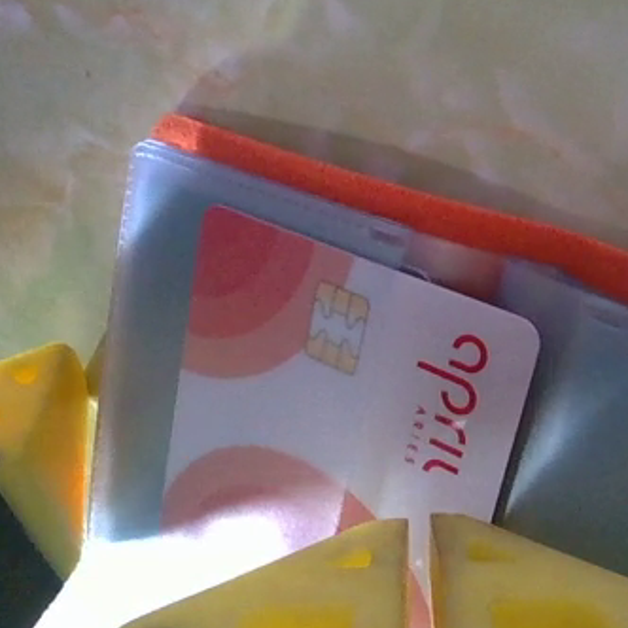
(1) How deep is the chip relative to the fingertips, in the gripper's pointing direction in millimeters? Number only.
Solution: 22
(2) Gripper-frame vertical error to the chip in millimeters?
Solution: 21 up
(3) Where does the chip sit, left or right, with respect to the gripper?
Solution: left
